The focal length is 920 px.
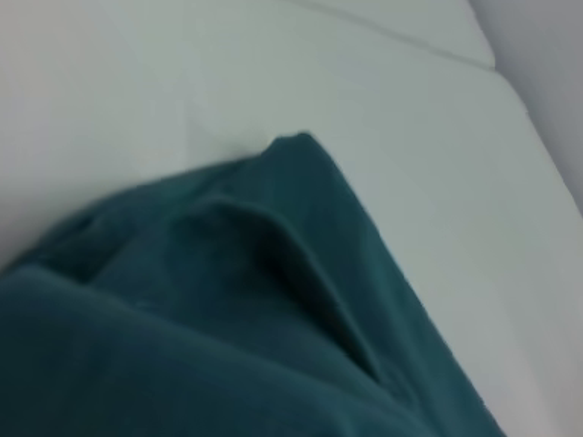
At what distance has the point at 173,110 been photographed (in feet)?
1.264

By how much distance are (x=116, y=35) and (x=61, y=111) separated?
6.3 centimetres

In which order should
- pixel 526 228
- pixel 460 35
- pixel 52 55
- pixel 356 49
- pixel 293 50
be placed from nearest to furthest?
pixel 52 55
pixel 293 50
pixel 356 49
pixel 526 228
pixel 460 35

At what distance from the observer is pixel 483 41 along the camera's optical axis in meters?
0.806

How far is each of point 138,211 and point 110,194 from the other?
1.2 centimetres

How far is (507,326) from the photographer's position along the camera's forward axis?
55.4 centimetres

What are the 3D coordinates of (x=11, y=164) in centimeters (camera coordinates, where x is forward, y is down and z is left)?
(29.6, -1.8, 9.1)

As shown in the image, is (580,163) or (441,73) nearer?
(441,73)

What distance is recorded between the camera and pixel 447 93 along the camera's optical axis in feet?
2.200

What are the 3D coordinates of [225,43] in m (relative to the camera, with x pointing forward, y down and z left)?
(0.448, -0.086, 0.032)

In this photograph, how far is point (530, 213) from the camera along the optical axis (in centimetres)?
68.7

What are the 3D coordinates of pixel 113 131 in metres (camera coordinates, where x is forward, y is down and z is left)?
(0.346, -0.033, 0.068)

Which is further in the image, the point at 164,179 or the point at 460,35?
the point at 460,35

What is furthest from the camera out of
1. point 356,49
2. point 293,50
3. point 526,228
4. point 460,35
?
point 460,35

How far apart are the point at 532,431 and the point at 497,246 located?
0.433 ft

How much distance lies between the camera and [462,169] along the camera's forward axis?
0.618 metres

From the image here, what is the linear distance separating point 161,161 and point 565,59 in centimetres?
52.4

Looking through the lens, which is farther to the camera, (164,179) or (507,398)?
(507,398)

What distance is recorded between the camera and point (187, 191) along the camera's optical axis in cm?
35.6

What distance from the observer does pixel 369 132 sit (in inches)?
20.90

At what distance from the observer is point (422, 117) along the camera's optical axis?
60.8cm

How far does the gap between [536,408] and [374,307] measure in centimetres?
17.5

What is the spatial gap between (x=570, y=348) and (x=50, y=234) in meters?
0.419
